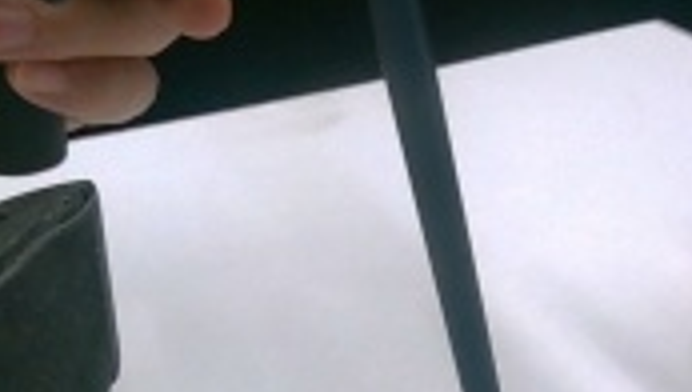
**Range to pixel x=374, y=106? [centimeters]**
About 51.2 cm.

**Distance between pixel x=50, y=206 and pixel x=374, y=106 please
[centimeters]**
My estimate is 43.2 cm.

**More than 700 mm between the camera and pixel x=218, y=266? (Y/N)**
N

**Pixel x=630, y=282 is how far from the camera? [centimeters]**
The camera is 33.9 cm from pixel x=630, y=282.

